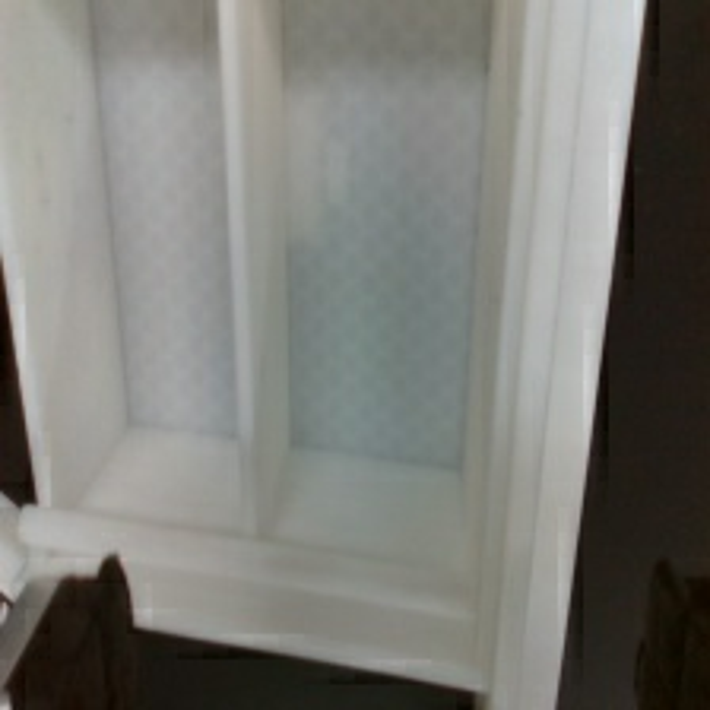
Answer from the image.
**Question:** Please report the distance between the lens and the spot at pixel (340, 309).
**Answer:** Around 6.6 inches.

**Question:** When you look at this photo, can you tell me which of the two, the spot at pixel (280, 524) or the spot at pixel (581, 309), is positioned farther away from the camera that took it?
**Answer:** The more distant is the spot at pixel (280, 524).

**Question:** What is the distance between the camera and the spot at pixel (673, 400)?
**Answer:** 6.3 inches or so.

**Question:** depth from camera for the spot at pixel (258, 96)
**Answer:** Estimated at 5.2 inches.

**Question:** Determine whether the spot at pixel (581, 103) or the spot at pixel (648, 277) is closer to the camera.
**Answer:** The nearer one is the spot at pixel (581, 103).

